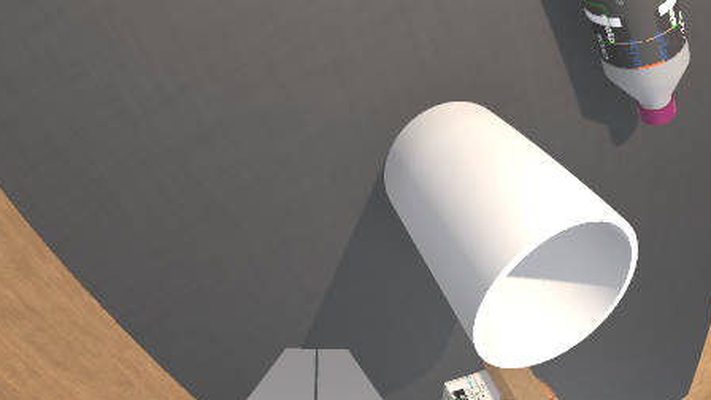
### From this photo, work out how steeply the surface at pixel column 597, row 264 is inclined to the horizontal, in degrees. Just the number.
90

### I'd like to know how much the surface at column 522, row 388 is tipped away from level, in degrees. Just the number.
90

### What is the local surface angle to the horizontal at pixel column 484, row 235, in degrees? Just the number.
90

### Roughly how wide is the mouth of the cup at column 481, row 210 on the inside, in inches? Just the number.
3

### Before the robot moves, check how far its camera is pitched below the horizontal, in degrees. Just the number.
55

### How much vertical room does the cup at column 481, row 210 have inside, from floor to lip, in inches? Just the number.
5

